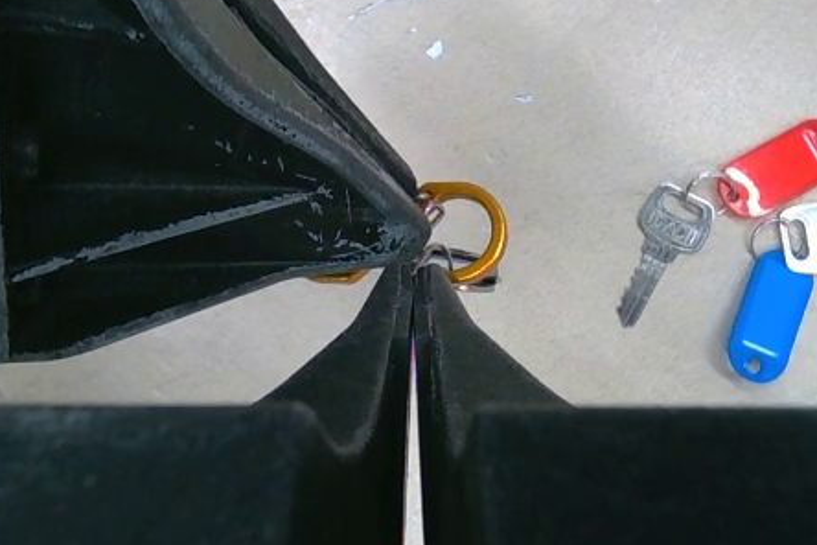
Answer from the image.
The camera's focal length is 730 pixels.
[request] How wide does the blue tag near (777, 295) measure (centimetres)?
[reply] roughly 2.1 centimetres
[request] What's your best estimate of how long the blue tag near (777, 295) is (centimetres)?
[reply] Somewhere around 4.2 centimetres.
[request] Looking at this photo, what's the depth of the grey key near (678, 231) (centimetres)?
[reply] Maybe 25.8 centimetres.
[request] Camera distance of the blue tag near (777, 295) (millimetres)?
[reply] The blue tag near (777, 295) sits about 251 millimetres away.
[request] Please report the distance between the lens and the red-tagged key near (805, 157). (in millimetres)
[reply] Its depth is about 253 millimetres.
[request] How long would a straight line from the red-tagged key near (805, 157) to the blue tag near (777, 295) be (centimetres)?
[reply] roughly 5.0 centimetres
